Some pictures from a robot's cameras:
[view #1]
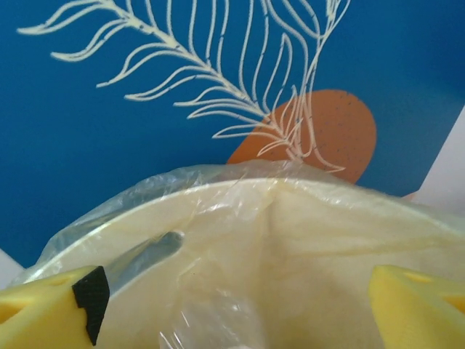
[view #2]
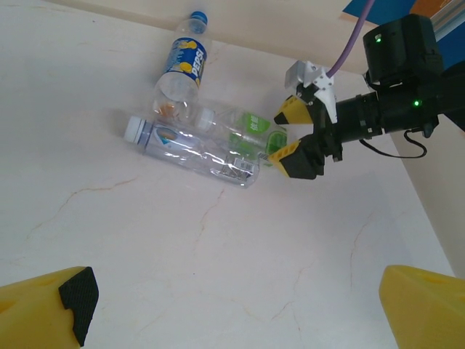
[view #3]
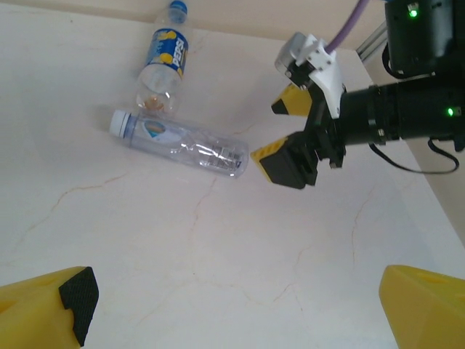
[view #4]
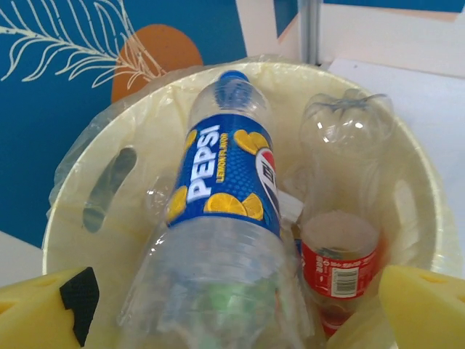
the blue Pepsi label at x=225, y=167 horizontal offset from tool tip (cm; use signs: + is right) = -0.7
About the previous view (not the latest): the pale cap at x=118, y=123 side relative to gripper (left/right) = left
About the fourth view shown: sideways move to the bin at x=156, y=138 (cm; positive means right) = -8.5
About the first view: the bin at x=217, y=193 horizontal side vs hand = left
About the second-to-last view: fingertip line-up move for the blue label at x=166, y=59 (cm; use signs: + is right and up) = [-9.6, 4.5]
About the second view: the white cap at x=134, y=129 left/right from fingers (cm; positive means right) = -12.2
